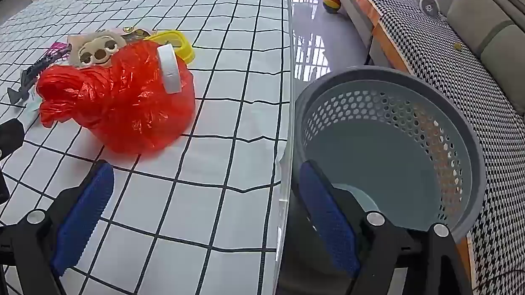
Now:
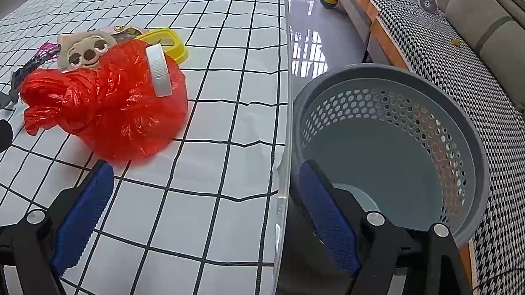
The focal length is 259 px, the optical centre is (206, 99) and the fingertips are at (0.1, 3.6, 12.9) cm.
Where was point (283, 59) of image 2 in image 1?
[286, 61]
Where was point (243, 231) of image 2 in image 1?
[247, 220]
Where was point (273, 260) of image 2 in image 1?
[275, 246]
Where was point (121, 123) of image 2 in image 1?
[132, 118]
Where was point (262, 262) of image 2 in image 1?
[265, 248]
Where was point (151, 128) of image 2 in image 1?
[161, 123]
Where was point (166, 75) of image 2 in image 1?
[176, 72]
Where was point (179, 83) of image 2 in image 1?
[187, 82]
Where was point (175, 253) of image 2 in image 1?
[183, 241]
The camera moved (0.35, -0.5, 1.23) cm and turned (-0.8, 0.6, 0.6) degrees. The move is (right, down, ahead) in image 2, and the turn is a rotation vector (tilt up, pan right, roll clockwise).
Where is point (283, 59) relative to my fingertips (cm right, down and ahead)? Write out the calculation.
In image 1: (286, 61)
Lens distortion: small
Without the rotation = (286, 61) rotated by (0.8, -0.6, -0.6) degrees = (283, 57)
Shift in y = 57 - 59 = -2 px, too small to triangulate
Depth ~ 26.7 cm
Right of the camera ~ 8.3 cm
Down from the camera ~ -4.3 cm
From the fingertips = (right, down, depth) - fingertips = (8.3, -4.3, 26.7) - (0.1, 3.6, 12.9) = (8.2, -7.9, 13.8) cm
If I closed now, would that point be between the fingertips? no
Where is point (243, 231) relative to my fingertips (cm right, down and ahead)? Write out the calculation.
In image 1: (247, 220)
Lens distortion: too large to triangulate
Depth ~ 14.6 cm
Right of the camera ~ 2.3 cm
Down from the camera ~ 8.2 cm
From the fingertips = (right, down, depth) - fingertips = (2.3, 8.2, 14.6) - (0.1, 3.6, 12.9) = (2.2, 4.6, 1.7) cm
If I closed now, would that point be between the fingertips? no
